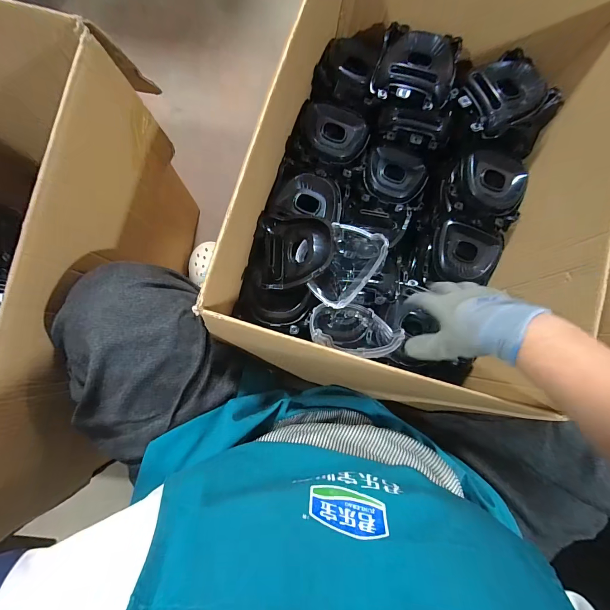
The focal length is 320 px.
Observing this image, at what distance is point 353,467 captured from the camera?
0.956 feet

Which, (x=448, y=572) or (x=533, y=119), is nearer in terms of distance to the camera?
(x=448, y=572)

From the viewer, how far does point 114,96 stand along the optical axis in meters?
0.424

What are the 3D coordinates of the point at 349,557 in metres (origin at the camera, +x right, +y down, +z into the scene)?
(0.029, 0.166, 0.214)

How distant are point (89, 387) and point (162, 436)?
0.314ft

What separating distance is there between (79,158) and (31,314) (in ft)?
0.651

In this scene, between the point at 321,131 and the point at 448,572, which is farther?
the point at 321,131

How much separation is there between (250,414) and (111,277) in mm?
233

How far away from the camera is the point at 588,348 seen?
0.294m

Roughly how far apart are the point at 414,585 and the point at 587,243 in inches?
17.45

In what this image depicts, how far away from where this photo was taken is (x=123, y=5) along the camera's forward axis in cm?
83.2

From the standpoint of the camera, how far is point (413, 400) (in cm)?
50.3

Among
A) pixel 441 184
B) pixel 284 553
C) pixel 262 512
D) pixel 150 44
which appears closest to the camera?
pixel 284 553

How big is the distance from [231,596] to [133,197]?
52.8cm

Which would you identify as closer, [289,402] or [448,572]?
[448,572]

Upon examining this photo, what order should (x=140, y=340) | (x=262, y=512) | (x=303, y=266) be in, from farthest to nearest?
1. (x=303, y=266)
2. (x=140, y=340)
3. (x=262, y=512)

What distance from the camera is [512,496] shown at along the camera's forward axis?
394mm

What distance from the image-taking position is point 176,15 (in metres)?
0.853

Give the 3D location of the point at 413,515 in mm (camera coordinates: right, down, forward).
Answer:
(84, 164, 252)

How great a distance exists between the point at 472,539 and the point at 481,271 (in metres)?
0.457

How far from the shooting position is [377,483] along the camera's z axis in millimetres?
274

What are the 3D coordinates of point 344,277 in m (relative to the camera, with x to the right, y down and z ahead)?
(0.066, -0.047, 0.547)

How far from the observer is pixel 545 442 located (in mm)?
395
